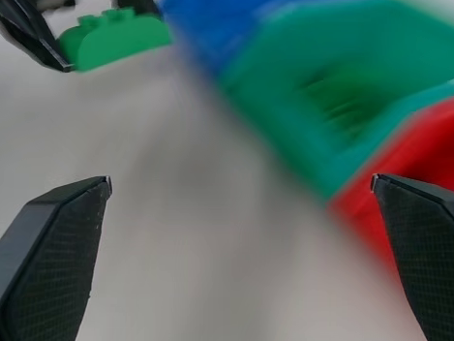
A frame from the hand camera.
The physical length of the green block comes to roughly 0.06 metres.
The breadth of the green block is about 0.03 metres.
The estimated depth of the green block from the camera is 0.21 metres.
